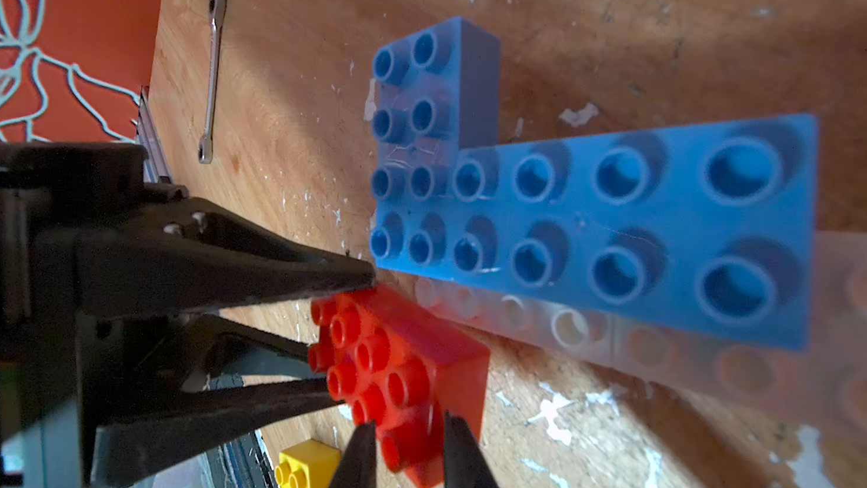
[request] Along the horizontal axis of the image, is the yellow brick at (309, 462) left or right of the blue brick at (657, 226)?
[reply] left
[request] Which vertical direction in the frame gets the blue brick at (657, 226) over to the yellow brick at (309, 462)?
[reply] down
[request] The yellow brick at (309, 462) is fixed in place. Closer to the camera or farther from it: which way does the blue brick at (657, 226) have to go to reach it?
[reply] farther
